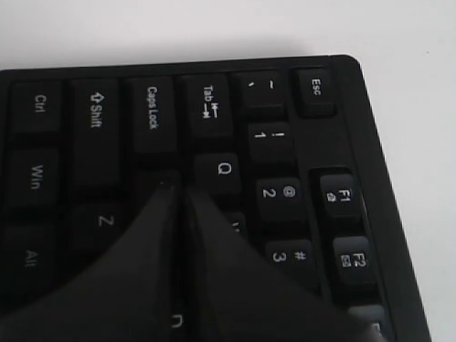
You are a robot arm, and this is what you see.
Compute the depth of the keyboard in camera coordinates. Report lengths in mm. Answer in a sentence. The distance from the camera to the keyboard is 145 millimetres.
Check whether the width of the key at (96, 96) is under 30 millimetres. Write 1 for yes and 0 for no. 1
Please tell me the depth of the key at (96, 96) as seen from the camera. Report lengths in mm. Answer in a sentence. The camera is separated from the key at (96, 96) by 152 millimetres.
